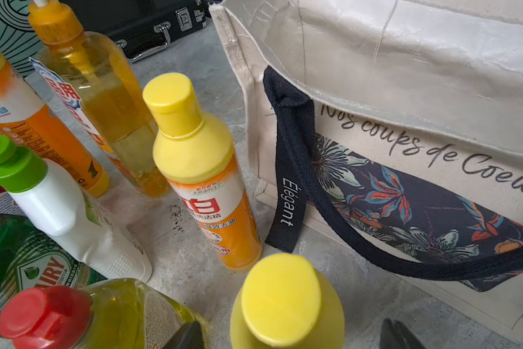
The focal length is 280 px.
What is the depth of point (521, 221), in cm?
19.8
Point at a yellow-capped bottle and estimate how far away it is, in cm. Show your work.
Pixel: (194, 143)
Endpoints: (174, 190), (234, 150)
Apparent size = sqrt((234 - 174)**2 + (190 - 150)**2) = 72 px
Real size ~ 4.9 cm
Depth = focal length * real size / apparent size = 280 * 4.9 / 72 = 19.1 cm
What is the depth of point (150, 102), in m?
0.154
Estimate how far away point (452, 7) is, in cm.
23.9
